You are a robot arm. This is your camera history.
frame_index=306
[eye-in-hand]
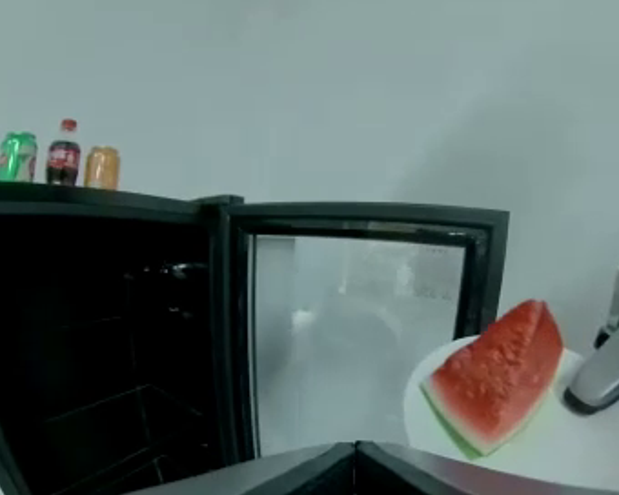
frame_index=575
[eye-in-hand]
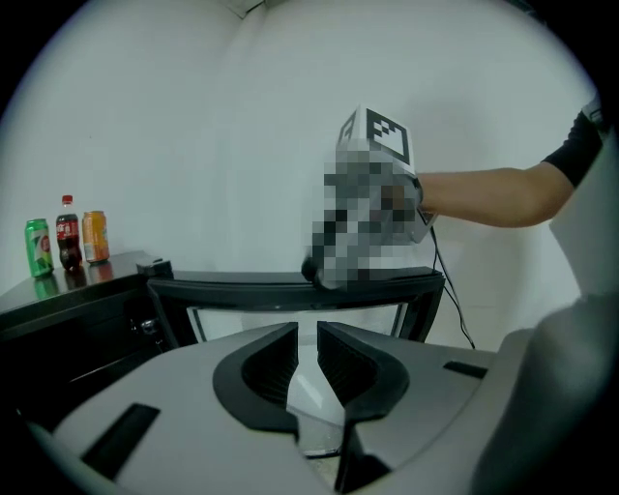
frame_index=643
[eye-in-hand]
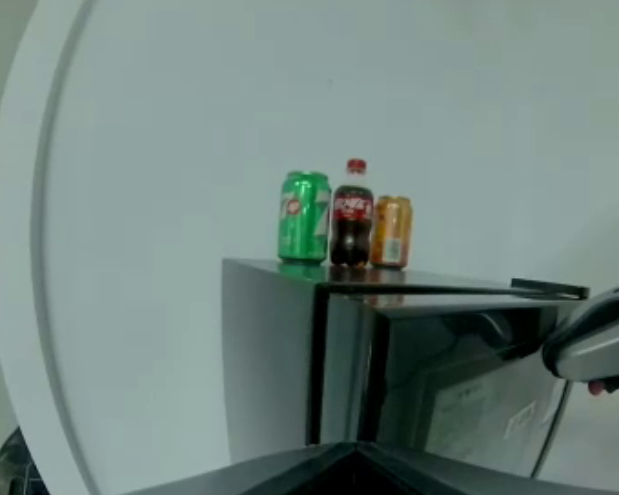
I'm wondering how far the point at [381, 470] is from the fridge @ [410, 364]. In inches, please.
1.9

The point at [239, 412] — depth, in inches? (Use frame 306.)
17.2

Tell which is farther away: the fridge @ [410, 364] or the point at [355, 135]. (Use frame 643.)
point at [355, 135]

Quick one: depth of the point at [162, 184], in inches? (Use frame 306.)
28.4

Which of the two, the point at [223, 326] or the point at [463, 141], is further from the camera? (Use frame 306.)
point at [463, 141]

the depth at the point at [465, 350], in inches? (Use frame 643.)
4.6

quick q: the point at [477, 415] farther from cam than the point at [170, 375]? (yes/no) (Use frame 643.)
no

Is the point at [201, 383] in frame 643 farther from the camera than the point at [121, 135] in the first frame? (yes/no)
no

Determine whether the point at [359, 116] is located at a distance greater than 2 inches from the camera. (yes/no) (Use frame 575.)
yes

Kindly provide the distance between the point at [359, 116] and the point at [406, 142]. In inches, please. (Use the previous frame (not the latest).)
2.2

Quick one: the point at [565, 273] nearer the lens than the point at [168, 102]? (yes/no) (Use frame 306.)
yes

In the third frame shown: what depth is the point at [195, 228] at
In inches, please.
18.6

